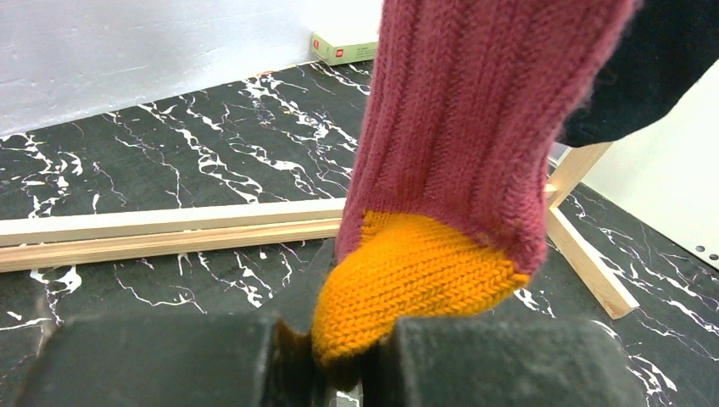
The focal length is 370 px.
(1) Could you estimate how far the point at <427, 41> is from the camera?
a: 0.043 m
b: 0.066 m
Solution: b
(2) what depth is the point at <412, 97> at
a: 0.071 m
b: 0.045 m
c: 0.029 m
Solution: a
(3) Order the point at <200, 18> and the point at <100, 190> by distance to the camera: which is closest?
a: the point at <100, 190>
b: the point at <200, 18>
Solution: a
(4) How far apart, point to point, are the point at <184, 46> and the point at <412, 97>?
a: 0.809 m
b: 1.416 m
c: 0.462 m
d: 0.264 m
Solution: c
(5) ok so the point at <549, 331> and the point at <100, 69>, which one is further away from the camera in this shot
a: the point at <100, 69>
b: the point at <549, 331>
Solution: a
